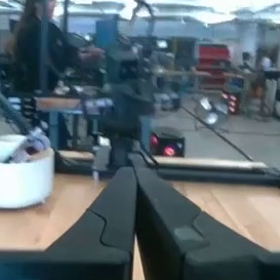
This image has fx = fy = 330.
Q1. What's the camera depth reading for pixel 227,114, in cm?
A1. I'd estimate 493.0 cm.

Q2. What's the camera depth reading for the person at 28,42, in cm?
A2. I'd estimate 217.5 cm.

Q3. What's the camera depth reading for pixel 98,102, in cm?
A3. I'd estimate 59.1 cm.

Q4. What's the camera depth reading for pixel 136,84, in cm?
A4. I'd estimate 59.7 cm.

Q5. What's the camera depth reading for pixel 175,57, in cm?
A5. I'd estimate 478.0 cm.

